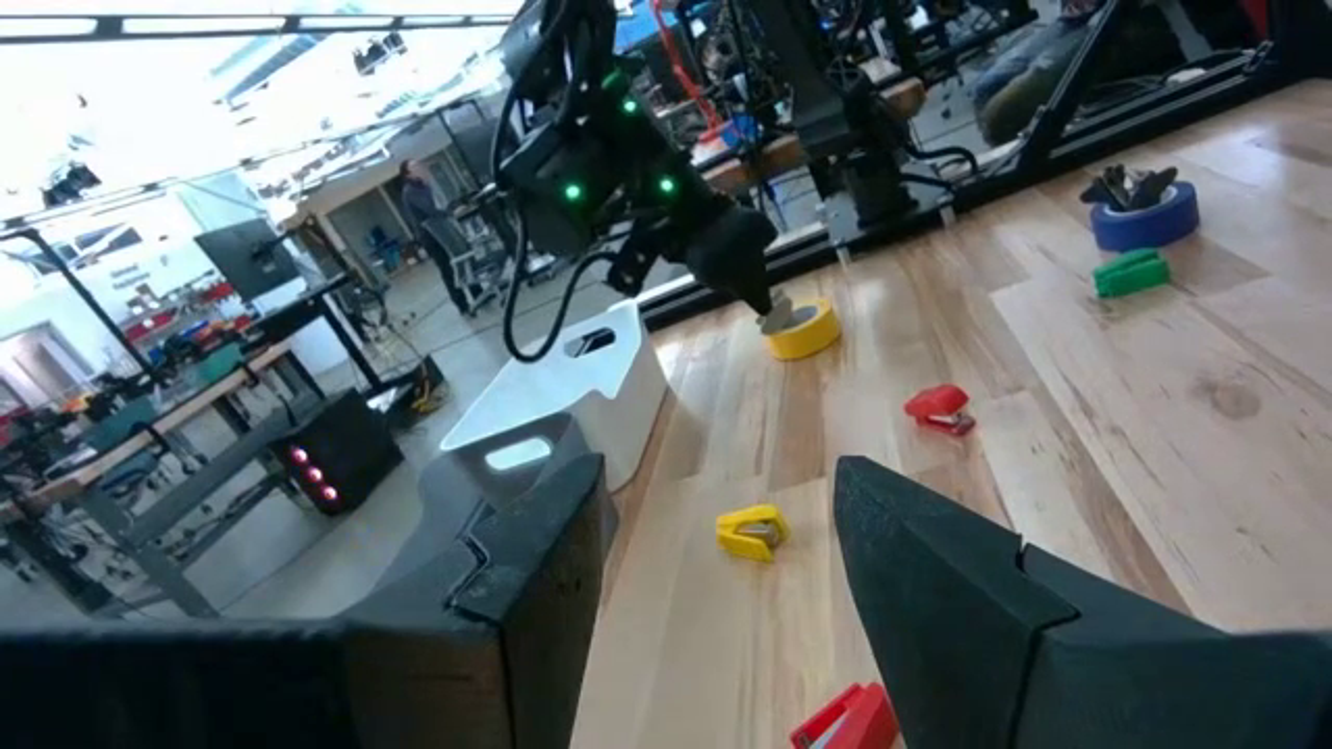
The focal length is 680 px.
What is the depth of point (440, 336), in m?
4.94
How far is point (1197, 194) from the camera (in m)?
0.50
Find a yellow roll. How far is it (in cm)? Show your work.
Location: (793, 344)
Edges: (771, 352), (833, 315)
Size in the image = sqrt((833 - 771)**2 + (352 - 315)**2) = 72 px
Real size ~ 6.1 cm
Distance = focal length * real size / size in the image = 680 * 6.1 / 72 = 57.6 cm
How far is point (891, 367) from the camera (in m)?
0.49
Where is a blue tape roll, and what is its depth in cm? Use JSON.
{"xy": [1149, 227], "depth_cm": 46.3}
